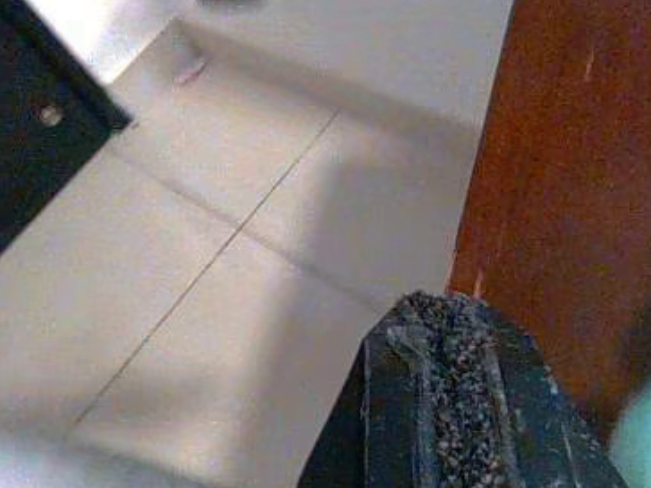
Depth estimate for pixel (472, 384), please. 8.0 centimetres
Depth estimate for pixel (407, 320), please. 9.2 centimetres
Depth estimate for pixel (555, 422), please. 7.5 centimetres
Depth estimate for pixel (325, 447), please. 7.7 centimetres
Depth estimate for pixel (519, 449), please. 7.2 centimetres
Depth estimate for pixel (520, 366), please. 8.3 centimetres
